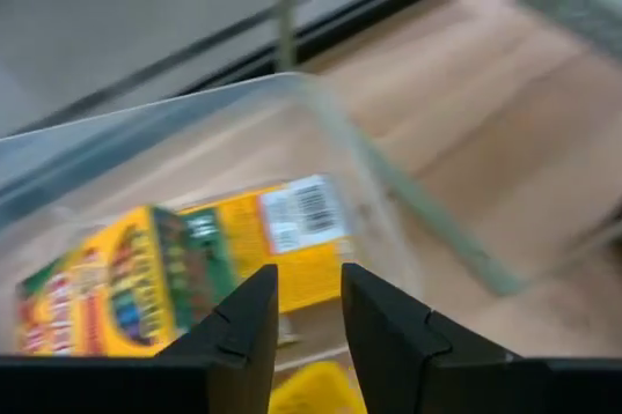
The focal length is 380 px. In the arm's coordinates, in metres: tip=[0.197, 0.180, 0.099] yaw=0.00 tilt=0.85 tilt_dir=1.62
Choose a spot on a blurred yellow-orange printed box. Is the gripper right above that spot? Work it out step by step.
Blurred yellow-orange printed box: pixel (182, 266)
Spot straight below the gripper: (309, 336)
Gap right in the picture ≈ -0.060 m
Gap up in the picture ≈ 0.026 m
Picture right, in the arm's axes = (cos(yaw), sin(yaw)) = (cos(0.00), sin(0.00)) = (1.000, 0.000)
Picture up, in the arm's axes = (-sin(yaw), cos(yaw)) = (0.000, 1.000)
Move = gap right × picture right + gap up × picture up = -0.060 × (1.000, 0.000) + 0.026 × (0.000, 1.000) = (-0.060, 0.026) m
Goal = tip + move = (0.197, 0.180) + (-0.060, 0.026) = (0.137, 0.206) m
Distance to move = √((-0.060)² + 0.026²) = 0.065 m
Lined up (within 0.02 m)? 0.065 ≥ 0.02, so no
